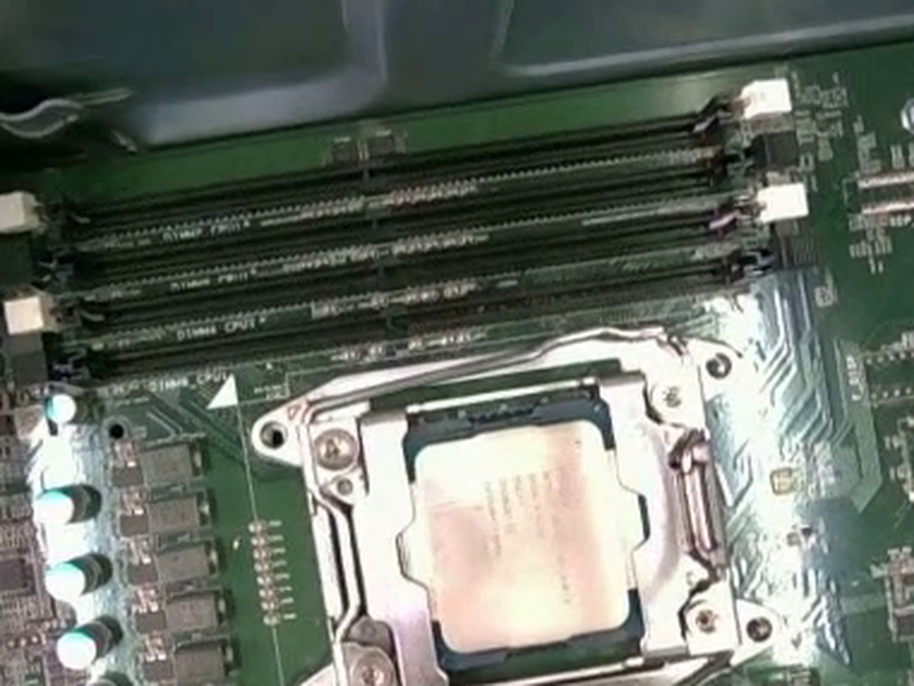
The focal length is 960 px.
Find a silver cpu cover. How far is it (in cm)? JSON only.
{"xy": [557, 521], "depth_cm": 19.2}
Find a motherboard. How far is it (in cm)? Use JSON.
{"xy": [212, 497], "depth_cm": 19.8}
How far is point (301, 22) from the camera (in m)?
0.161
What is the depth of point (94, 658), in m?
0.190
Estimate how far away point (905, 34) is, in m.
0.200
